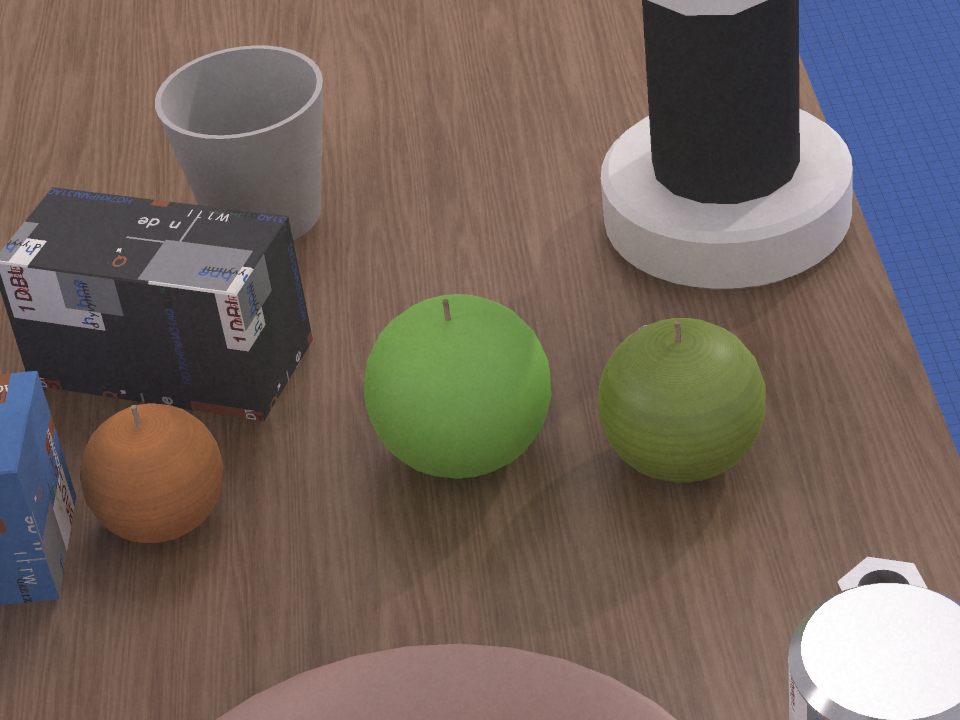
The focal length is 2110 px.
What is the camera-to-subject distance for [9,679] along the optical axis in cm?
86.8

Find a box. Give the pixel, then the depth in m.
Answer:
[157, 301], 0.946 m

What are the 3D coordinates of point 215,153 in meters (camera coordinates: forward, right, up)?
(1.029, -0.129, 0.101)

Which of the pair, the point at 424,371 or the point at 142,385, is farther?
the point at 142,385

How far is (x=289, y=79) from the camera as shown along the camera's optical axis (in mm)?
1083

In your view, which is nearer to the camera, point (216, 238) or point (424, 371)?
point (424, 371)

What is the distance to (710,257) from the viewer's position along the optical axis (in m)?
0.999

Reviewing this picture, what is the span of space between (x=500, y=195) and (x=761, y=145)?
6.29 inches

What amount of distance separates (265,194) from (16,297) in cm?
14.2

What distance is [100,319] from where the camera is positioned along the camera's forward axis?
96.6 centimetres

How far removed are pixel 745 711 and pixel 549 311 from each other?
265 mm

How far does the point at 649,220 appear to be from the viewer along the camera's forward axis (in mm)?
1007

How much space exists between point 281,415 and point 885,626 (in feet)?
1.237

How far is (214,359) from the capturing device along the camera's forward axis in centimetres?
95.8

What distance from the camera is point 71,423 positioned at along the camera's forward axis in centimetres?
98.9

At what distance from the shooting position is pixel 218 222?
97.0 centimetres

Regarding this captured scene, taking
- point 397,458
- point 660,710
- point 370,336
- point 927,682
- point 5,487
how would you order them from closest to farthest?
point 927,682
point 660,710
point 5,487
point 397,458
point 370,336

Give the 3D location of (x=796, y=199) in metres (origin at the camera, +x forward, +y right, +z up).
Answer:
(1.006, 0.151, 0.076)
